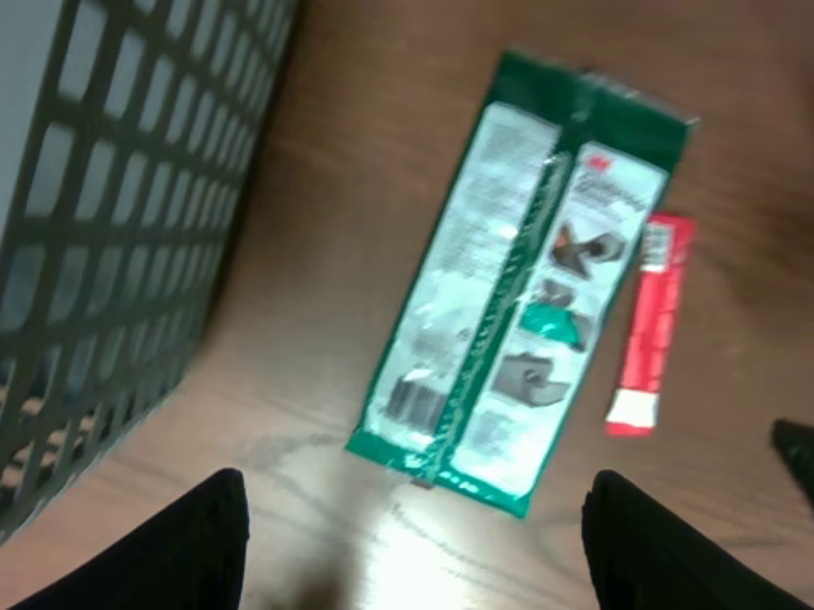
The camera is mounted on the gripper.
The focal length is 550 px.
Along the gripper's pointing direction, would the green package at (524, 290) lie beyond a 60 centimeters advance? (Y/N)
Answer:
N
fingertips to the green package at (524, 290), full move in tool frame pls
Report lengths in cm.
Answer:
right: 7.8; down: 8.4; forward: 27.2
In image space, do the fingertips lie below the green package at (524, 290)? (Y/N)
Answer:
Y
